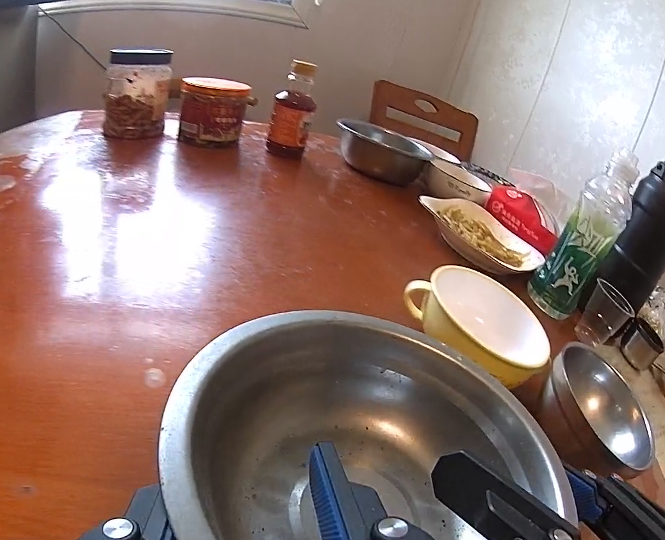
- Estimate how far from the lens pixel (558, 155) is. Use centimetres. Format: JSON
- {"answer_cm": 99.2}
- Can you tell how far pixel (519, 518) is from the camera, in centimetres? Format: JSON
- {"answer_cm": 8.5}
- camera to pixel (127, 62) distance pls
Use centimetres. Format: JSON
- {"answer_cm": 44.2}
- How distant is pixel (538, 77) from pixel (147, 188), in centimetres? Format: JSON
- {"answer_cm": 121.5}
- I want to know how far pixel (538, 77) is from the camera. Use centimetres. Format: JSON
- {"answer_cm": 103.1}
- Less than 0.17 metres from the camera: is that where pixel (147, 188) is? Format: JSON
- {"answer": false}
